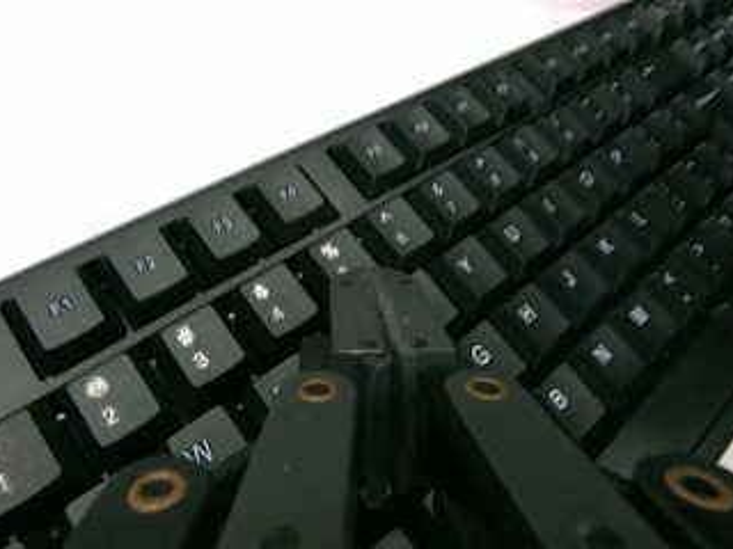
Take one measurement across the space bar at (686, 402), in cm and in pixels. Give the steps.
Physical size: about 1.5 cm
Edge pixels: (661, 382), (711, 422)
Size in the image = sqrt((711 - 661)^2 + (422 - 382)^2) = 64 px
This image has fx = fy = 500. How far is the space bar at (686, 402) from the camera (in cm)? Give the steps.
Distance = focal length * physical size / size in the image = 500 * 1.5 / 64 = 11.7 cm
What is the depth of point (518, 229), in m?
0.13
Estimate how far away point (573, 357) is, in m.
0.12
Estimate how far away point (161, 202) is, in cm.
13.9
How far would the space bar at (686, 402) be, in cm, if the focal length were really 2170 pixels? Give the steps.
Distance = focal length * physical size / size in the image = 2170 * 1.5 / 64 = 50.9 cm
